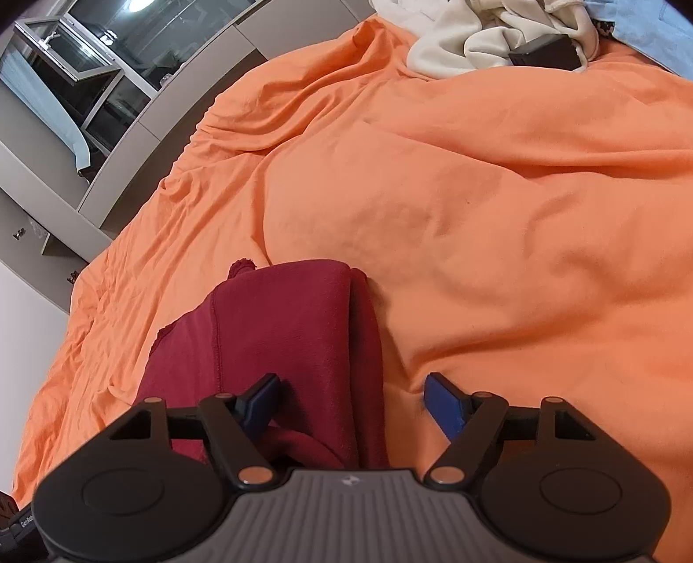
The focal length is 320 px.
Depth-wise, of the spot at pixel (594, 114) and the spot at pixel (169, 163), the nearer is the spot at pixel (594, 114).
As for the spot at pixel (305, 136) and the spot at pixel (383, 546), the farther away is the spot at pixel (305, 136).
Of the spot at pixel (239, 436) and the spot at pixel (161, 243), the one with the larger depth is the spot at pixel (161, 243).
The vector from the spot at pixel (594, 114) to the spot at pixel (383, 546) has a length of 9.3 inches.
The Euclidean distance from the spot at pixel (239, 436) to the spot at pixel (312, 266) measures 4.4 inches.
